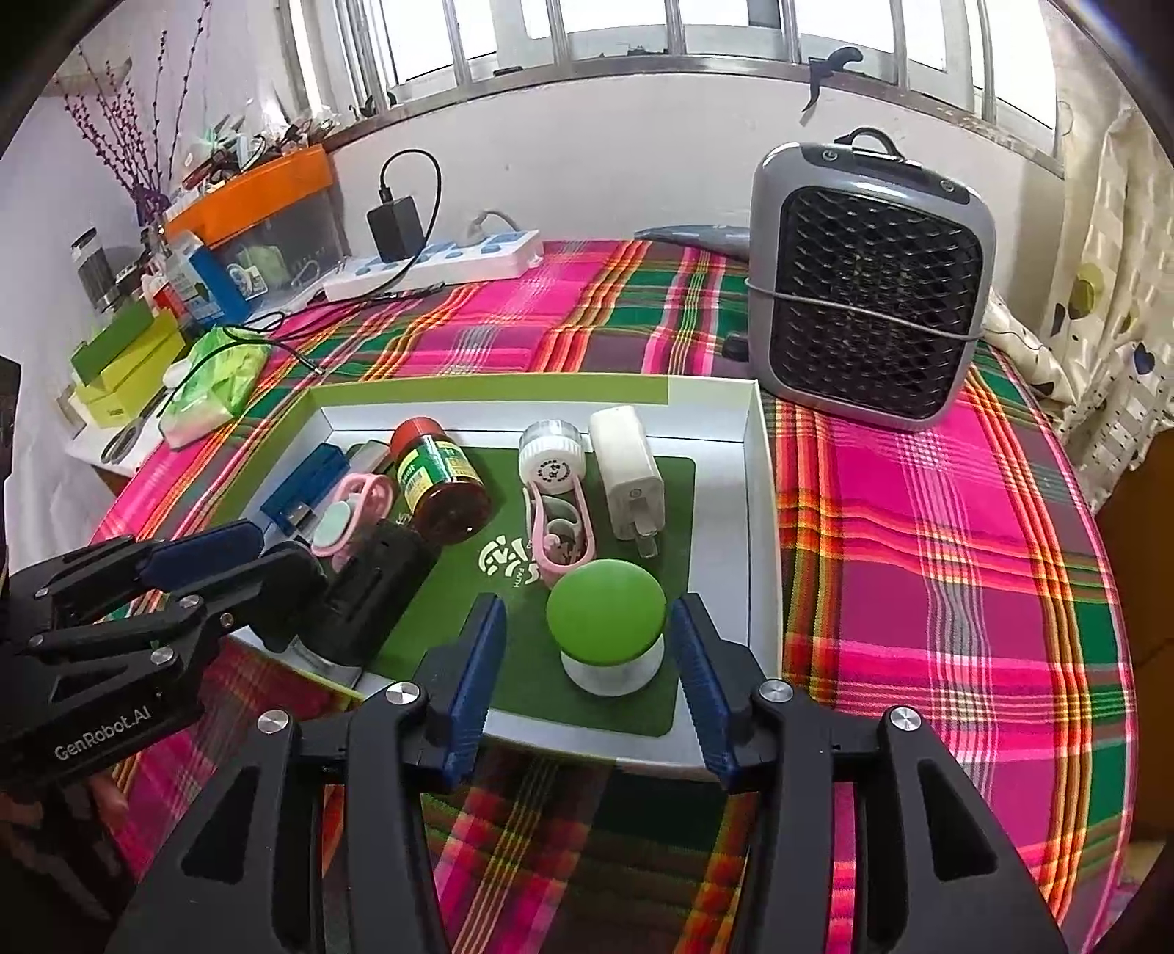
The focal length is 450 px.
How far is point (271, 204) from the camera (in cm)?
40.3
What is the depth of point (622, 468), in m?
0.151
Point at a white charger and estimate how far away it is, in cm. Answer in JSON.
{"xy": [628, 481], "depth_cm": 14.7}
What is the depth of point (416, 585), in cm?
16.6
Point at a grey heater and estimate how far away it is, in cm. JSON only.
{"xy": [870, 287], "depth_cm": 14.6}
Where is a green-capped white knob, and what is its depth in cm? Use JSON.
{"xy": [607, 635], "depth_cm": 11.6}
